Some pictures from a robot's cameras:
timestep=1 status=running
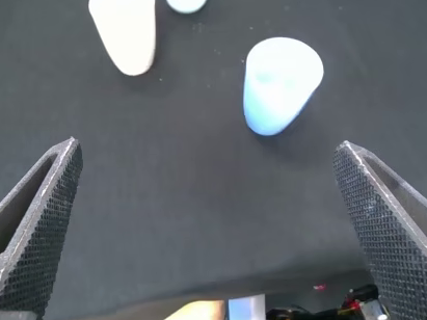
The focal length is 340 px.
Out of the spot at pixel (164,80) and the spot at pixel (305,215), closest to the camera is the spot at pixel (305,215).
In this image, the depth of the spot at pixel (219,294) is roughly 0.376 m.
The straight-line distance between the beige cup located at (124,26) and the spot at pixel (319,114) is 0.267 m.
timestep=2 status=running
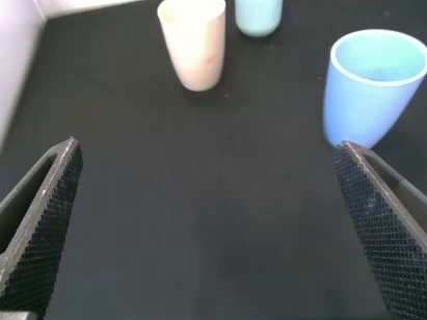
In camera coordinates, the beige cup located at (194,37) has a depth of 0.389 m.
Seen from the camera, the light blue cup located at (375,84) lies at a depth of 0.291 m.
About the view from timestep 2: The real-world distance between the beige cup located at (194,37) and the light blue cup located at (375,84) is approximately 0.198 m.
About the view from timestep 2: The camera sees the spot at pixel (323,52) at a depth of 0.474 m.
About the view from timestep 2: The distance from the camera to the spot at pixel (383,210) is 0.102 m.
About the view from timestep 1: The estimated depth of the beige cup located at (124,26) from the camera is 0.394 m.
